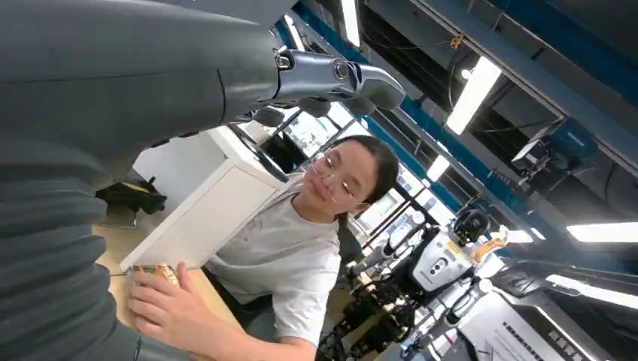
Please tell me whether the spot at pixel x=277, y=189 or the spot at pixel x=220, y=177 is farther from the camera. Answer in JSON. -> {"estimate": "spot at pixel x=277, y=189"}
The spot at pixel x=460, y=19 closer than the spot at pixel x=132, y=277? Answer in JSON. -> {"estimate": false}
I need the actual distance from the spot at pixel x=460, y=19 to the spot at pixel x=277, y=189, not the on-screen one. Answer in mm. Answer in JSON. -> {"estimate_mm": 1904}
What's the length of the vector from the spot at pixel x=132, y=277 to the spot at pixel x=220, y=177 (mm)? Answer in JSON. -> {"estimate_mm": 191}
